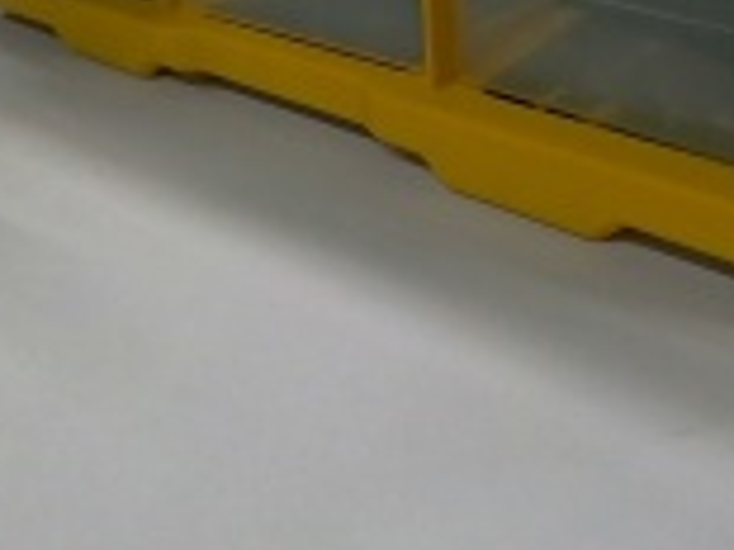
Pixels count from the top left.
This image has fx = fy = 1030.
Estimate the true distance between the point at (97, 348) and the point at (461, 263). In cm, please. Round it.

9

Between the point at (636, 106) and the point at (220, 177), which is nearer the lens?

point at (636, 106)

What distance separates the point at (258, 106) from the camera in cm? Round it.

35

